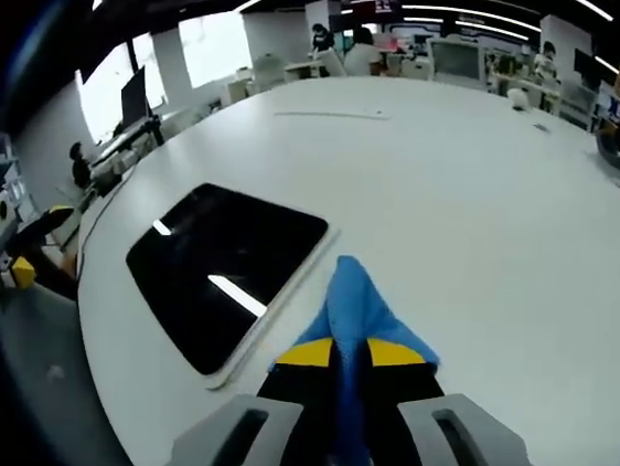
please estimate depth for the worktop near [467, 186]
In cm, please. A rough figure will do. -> 21 cm
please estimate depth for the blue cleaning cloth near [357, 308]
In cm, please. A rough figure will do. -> 11 cm
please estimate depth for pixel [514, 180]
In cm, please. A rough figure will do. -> 20 cm
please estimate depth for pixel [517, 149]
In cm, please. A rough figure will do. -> 25 cm
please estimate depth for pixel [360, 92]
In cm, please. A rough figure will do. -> 59 cm
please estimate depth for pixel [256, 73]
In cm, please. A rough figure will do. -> 284 cm
